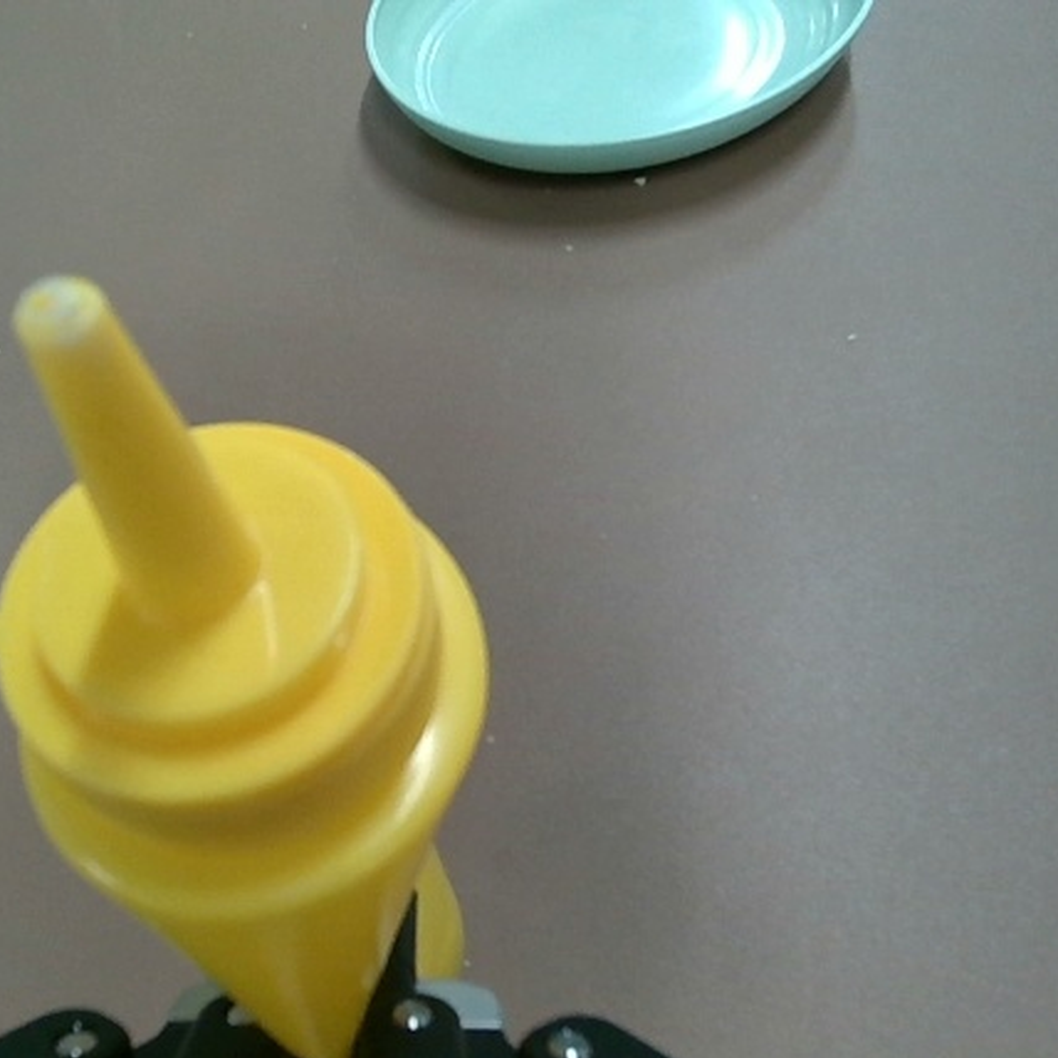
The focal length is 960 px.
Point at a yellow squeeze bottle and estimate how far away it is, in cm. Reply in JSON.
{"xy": [243, 648], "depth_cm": 7.7}
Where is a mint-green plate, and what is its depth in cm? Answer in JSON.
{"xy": [527, 85], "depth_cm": 38.5}
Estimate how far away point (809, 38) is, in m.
0.36
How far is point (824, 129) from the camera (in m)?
0.35
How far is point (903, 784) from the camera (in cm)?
22.8
